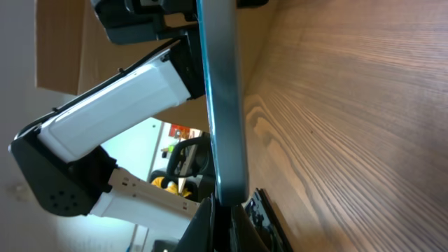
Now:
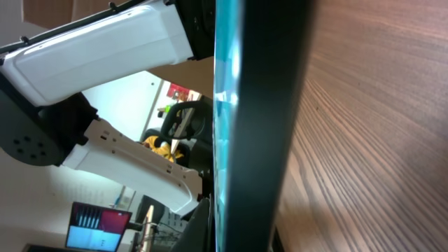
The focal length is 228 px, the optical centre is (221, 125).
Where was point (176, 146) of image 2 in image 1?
[183, 185]
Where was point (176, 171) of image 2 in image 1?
[191, 207]
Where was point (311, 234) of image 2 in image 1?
out of view
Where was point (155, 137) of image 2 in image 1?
[161, 178]
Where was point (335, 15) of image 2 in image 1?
[313, 49]
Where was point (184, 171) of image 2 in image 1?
[198, 206]
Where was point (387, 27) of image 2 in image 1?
[357, 56]
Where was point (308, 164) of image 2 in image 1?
[313, 185]
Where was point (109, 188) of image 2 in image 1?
[118, 238]
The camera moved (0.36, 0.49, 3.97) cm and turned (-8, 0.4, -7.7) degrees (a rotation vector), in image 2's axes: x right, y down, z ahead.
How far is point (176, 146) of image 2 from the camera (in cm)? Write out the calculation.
Match in image 1: (183, 185)
Lens distortion: small
With the camera's turn undone = (183, 185) rotated by (8, -0.4, 7.7) degrees = (177, 147)
Parallax in x = 177 - 176 = 1 px, too small to triangulate
Depth ~ 243.0 cm
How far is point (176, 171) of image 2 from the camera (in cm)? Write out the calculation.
Match in image 1: (191, 207)
Lens distortion: small
With the camera's turn undone = (191, 207) rotated by (8, -0.4, 7.7) degrees = (182, 168)
Parallax in x = 182 - 176 = 6 px, too small to triangulate
Depth ~ 36.5 cm
